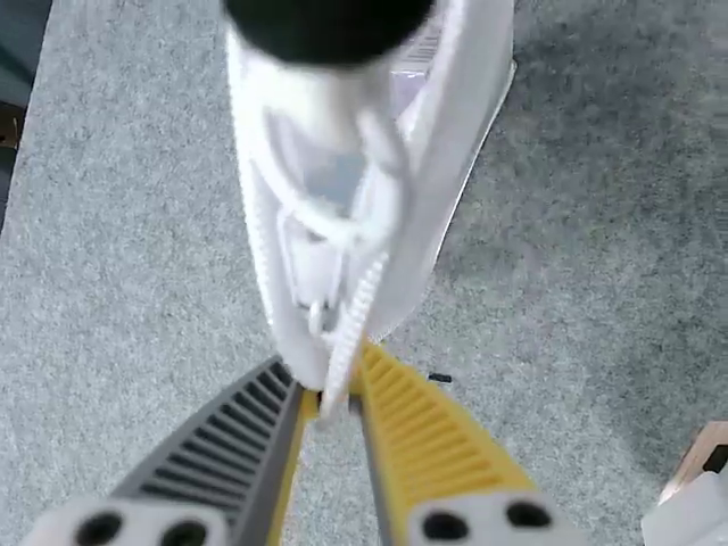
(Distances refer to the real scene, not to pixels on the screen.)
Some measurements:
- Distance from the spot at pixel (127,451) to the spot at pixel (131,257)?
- About 0.143 m, straight-line.
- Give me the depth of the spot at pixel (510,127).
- I'd estimate 0.258 m.
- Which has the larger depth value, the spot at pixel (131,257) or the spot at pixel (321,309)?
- It's the spot at pixel (131,257).
